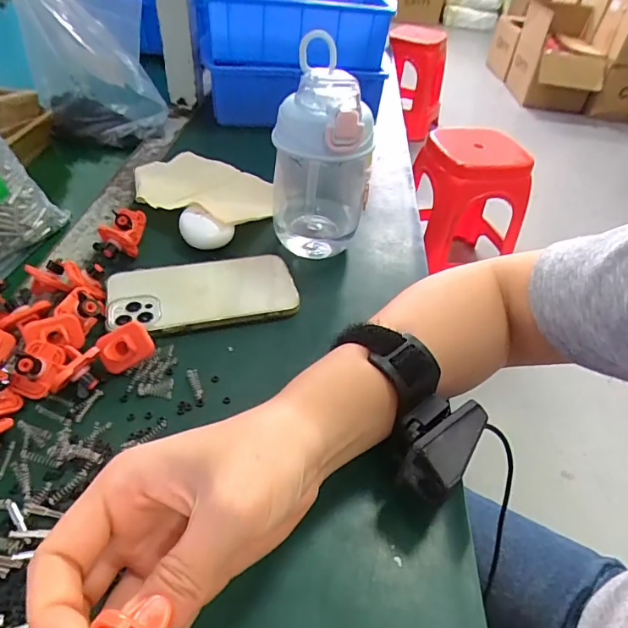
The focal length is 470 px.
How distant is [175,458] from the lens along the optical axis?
17.9 centimetres

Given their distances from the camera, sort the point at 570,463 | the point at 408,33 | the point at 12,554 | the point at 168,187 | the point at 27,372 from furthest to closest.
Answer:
the point at 408,33 → the point at 570,463 → the point at 168,187 → the point at 27,372 → the point at 12,554

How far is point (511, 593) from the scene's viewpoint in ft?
1.44

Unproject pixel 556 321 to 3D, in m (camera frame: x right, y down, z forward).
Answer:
(0.150, 0.004, 0.291)

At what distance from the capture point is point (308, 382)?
0.752 feet

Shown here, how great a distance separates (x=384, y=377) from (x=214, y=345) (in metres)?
0.14

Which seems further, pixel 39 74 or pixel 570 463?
pixel 570 463

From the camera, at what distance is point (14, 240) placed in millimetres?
403

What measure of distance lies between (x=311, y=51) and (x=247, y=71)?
22.6 cm

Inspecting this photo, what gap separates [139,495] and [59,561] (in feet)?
0.10

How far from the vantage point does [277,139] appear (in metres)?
0.36

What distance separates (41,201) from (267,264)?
0.22 m

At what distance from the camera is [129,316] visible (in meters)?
0.35

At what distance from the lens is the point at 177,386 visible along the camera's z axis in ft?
1.03

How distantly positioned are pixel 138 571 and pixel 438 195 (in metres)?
1.44

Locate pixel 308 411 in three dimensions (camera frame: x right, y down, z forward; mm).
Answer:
(-2, 44, 211)

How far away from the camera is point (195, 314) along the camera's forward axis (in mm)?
358

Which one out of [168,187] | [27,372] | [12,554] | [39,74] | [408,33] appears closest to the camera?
[12,554]

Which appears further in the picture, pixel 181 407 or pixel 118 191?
pixel 118 191

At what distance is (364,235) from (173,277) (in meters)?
0.19

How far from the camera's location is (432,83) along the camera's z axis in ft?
7.75

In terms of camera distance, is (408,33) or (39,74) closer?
(39,74)

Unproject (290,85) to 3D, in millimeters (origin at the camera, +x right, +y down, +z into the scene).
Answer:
(-30, -292, 603)
